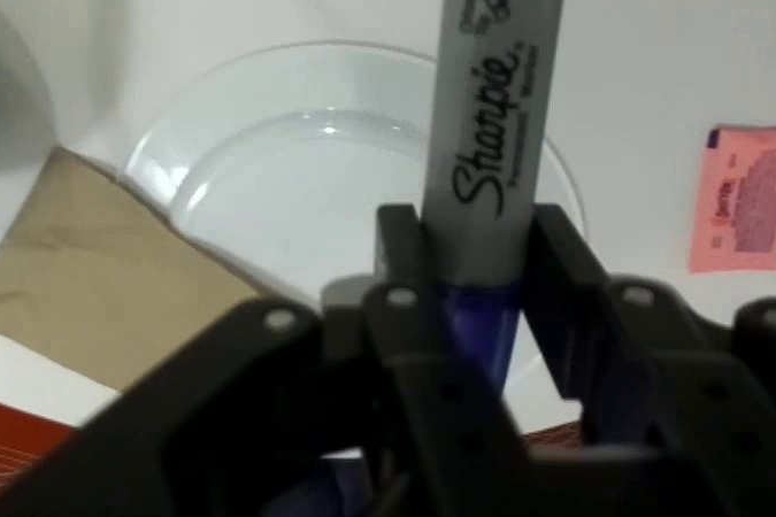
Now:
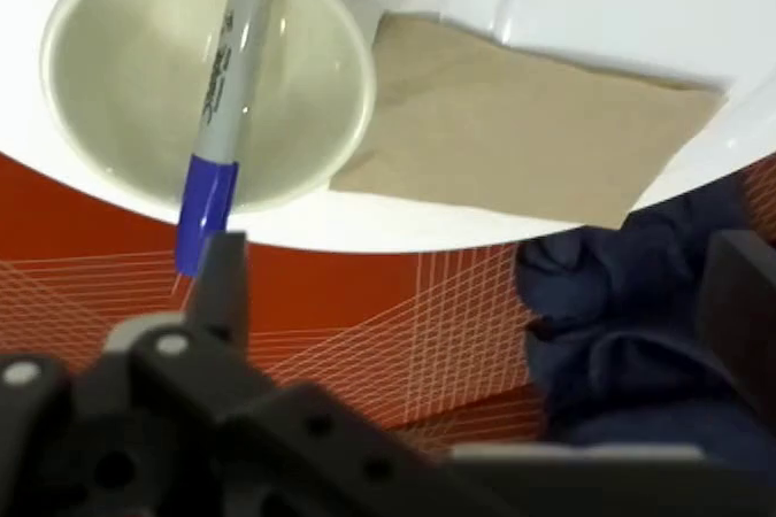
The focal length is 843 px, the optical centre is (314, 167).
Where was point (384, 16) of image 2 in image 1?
[56, 150]
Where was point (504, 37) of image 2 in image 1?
[179, 222]
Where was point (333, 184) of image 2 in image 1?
out of view
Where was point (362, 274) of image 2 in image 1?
hidden
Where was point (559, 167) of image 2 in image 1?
hidden
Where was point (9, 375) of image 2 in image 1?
on the gripper
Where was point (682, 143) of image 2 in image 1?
hidden
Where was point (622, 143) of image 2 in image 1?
hidden
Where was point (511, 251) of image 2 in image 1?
hidden
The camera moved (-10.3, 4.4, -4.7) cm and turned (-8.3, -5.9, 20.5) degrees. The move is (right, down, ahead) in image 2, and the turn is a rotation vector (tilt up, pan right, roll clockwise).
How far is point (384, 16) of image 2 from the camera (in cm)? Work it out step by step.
Match in image 1: (56, 150)
Lens distortion: small
With the camera's turn undone = (56, 150) rotated by (8.3, 5.9, -20.5) degrees = (134, 106)
Parallax in x = 134 - 384 = -250 px
Pixels from centre = 134 - 314 = -180 px
Depth = (focal length * move right - pixels from centre * move ahead) / parallax = (843 * (-10.3) - (-180) * (-4.7)) / (-250) = (-8682.9 - 846) / (-250) = -9528.9 / (-250) = 38.1 cm
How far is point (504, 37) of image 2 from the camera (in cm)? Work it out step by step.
Match in image 1: (179, 222)
Lens distortion: small
With the camera's turn undone = (179, 222) rotated by (8.3, 5.9, -20.5) degrees = (271, 130)
Parallax in x = 271 - 504 = -233 px
Pixels from centre = 271 - 314 = -43 px
Depth = (focal length * move right - pixels from centre * move ahead) / parallax = (843 * (-10.3) - (-43) * (-4.7)) / (-233) = (-8682.9 - 202.1) / (-233) = -8885 / (-233) = 38.1 cm
